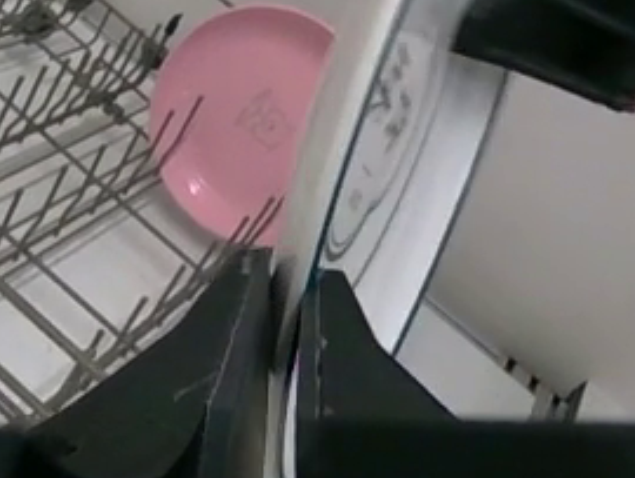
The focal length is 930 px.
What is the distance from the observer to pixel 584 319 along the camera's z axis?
93.7cm

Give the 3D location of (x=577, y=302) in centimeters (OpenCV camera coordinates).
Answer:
(26.1, 6.3, 93.2)

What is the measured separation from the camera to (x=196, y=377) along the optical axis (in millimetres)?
95

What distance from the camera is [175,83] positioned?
0.767 metres

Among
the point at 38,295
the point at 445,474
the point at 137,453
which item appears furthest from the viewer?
the point at 38,295

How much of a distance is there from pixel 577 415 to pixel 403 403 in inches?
34.58

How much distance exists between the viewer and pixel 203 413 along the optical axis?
0.282ft

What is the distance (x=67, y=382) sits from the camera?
59.3 cm

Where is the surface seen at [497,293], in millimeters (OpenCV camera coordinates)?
(187, 55, 965)

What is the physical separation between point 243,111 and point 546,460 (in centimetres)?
75.0

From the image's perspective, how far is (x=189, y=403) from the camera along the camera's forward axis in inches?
3.46

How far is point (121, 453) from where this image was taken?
74 mm

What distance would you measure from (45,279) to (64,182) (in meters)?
0.103

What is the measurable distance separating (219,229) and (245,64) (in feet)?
0.455

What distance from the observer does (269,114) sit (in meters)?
0.768

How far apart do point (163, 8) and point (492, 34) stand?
803 millimetres

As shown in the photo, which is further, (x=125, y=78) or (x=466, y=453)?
(x=125, y=78)

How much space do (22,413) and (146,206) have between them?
0.252 meters

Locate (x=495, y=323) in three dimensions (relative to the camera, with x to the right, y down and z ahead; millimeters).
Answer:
(187, 88, 980)

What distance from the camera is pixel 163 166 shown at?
2.556 feet

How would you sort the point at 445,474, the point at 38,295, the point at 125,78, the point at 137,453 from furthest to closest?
the point at 125,78 > the point at 38,295 > the point at 137,453 > the point at 445,474

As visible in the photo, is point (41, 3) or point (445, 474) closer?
point (445, 474)
